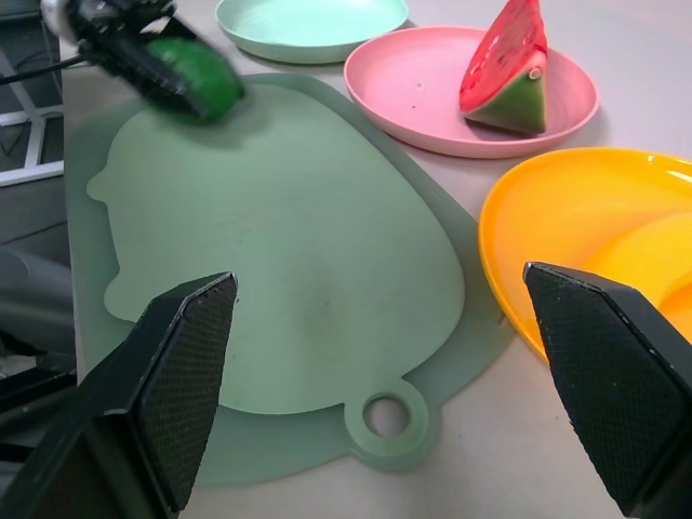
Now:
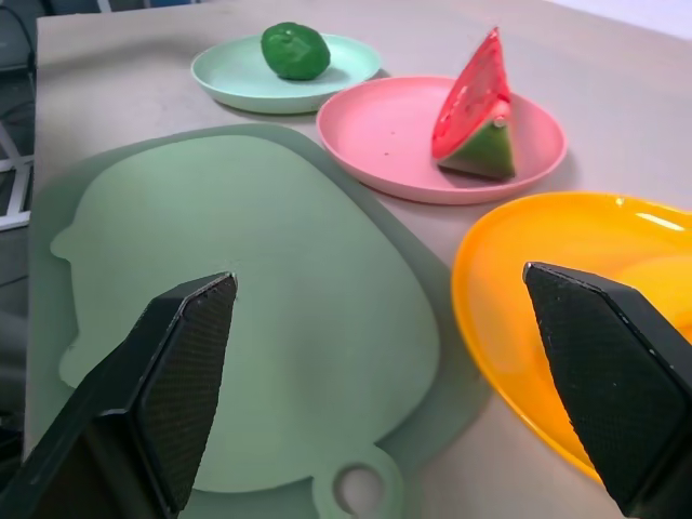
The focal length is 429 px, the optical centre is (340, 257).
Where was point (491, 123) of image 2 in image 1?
[526, 75]
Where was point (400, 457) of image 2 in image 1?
[425, 390]
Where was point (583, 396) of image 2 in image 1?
on the gripper
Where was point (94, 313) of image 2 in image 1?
[133, 252]
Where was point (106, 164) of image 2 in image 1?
[132, 112]
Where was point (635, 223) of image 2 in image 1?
[665, 180]
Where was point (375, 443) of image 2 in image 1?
[402, 377]
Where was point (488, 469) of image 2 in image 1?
[507, 403]
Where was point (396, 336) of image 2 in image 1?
[422, 281]
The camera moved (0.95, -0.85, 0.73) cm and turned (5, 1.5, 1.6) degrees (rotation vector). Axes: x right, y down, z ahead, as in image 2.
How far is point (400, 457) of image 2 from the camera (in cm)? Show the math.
Same point in image 1: (425, 390)
Lens distortion: small
Without the rotation = (425, 390) rotated by (-5, -1.5, -1.6) degrees = (420, 429)
Shift in y = 429 - 457 = -28 px
Pixels from centre = 429 - 257 = 172 px
Depth = (focal length * move down - pixels from centre * move ahead) / shift = (429 * (-0.85) - 172 * 0.73) / (-28) = (-364.65 - 125.56) / (-28) = -490.21 / (-28) = 17.5 cm
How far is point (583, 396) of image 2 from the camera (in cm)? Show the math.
Same point in image 1: it moves with the camera, so can't triangulate
Depth ≈ 7.8 cm
